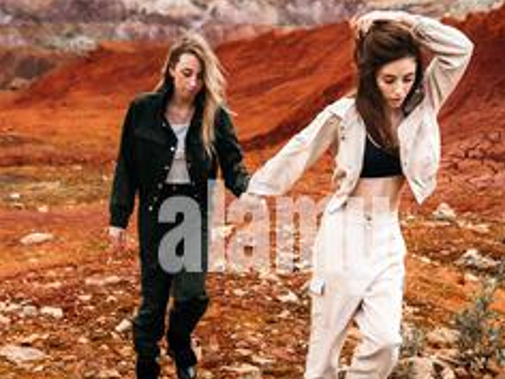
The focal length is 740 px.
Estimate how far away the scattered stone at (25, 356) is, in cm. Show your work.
Edges: (0, 353), (45, 358)
True size ≈ 27.4 cm
Size in the image = √((45 − 0)² + (358 − 353)²) = 45 px
Depth = focal length × true size / size in the image = 740 × 27.4 / 45 = 450.6 cm
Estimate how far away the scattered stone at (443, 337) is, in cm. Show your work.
Edges: (425, 337), (457, 337)
True size ≈ 20.8 cm
Size in the image = 457 − 425 = 32 px
Depth = focal length × true size / size in the image = 740 × 20.8 / 32 = 481.0 cm
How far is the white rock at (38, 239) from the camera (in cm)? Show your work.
Edges: (19, 240), (53, 235)
True size ≈ 35.5 cm
Size in the image = √((53 − 19)² + (240 − 235)²) = 34 px
Depth = focal length × true size / size in the image = 740 × 35.5 / 34 = 772.6 cm
